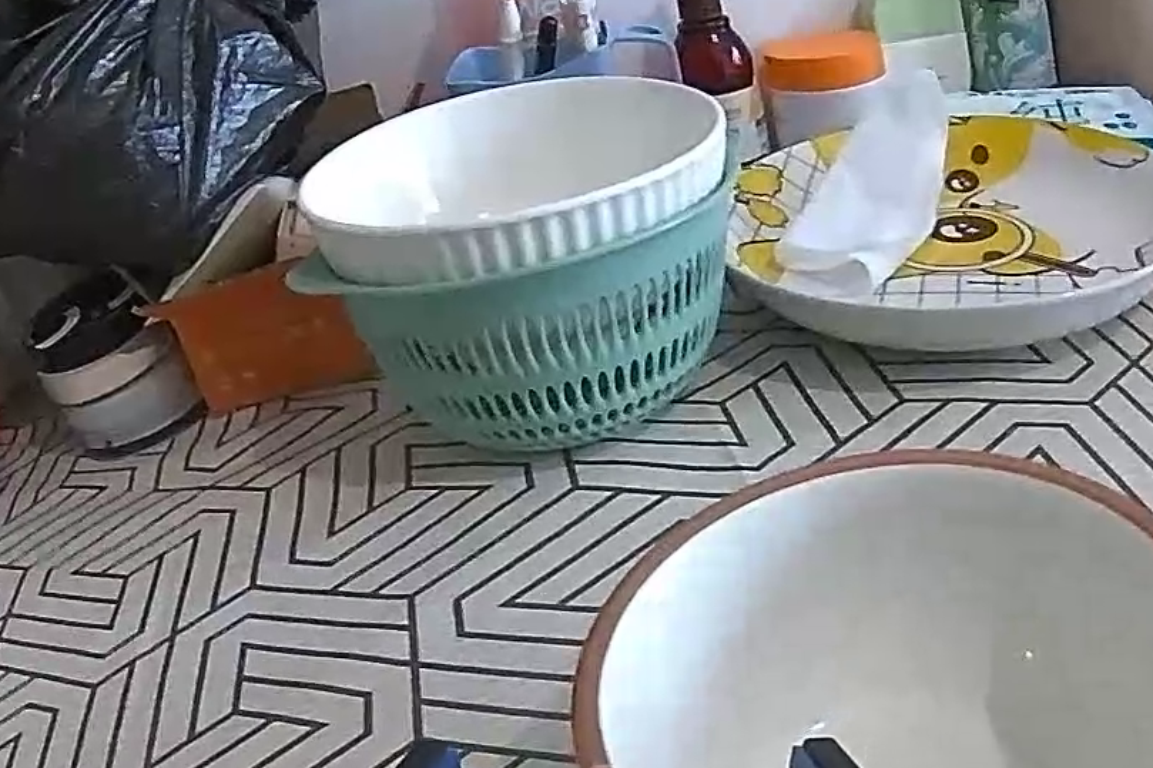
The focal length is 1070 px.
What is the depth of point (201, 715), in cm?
29.5
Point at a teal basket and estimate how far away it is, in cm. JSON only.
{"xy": [552, 335], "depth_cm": 31.0}
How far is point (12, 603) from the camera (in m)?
0.37
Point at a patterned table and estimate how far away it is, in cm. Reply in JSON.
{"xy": [181, 606], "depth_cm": 34.2}
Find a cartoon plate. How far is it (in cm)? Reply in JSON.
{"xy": [979, 242], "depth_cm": 41.5}
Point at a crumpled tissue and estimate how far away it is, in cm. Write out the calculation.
Location: (872, 193)
Opposite edges: (833, 162), (933, 226)
Apparent size = sqrt((933 - 833)^2 + (226 - 162)^2) = 119 px
Actual size ≈ 4.9 cm
Distance = focal length * actual size / apparent size = 1070 * 4.9 / 119 = 44.1 cm
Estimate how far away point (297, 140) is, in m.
0.42
